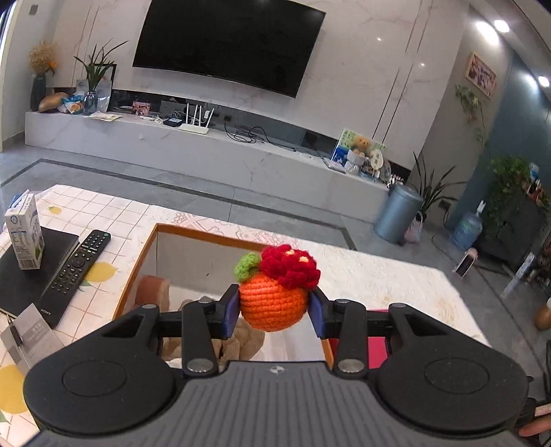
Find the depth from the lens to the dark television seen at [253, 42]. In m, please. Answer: 1.338 m
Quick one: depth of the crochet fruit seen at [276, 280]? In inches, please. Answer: 5.0 in
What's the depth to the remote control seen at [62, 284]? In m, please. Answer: 0.277 m
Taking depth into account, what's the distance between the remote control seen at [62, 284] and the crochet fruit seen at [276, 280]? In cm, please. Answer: 35.9 cm
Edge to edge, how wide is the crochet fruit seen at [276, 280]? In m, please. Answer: 0.042 m
